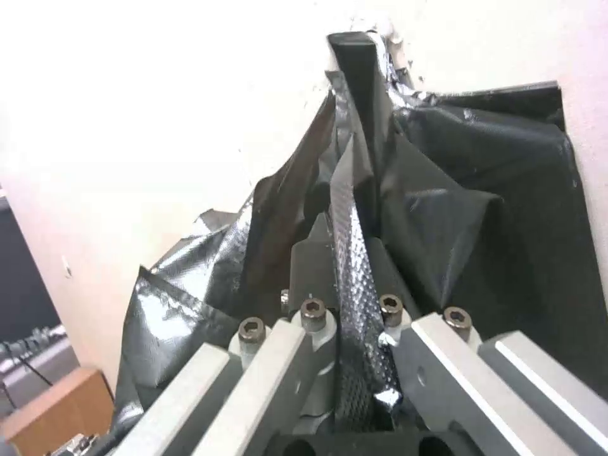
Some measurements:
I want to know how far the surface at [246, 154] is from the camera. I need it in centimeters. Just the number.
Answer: 48.3
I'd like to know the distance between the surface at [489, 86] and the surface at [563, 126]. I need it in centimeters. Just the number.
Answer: 6.3
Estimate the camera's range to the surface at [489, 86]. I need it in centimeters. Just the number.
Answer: 27.8
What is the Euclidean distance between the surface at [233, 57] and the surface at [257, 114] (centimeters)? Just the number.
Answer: 7.1
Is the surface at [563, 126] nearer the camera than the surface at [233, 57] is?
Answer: yep
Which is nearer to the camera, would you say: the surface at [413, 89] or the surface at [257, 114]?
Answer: surface at [413, 89]
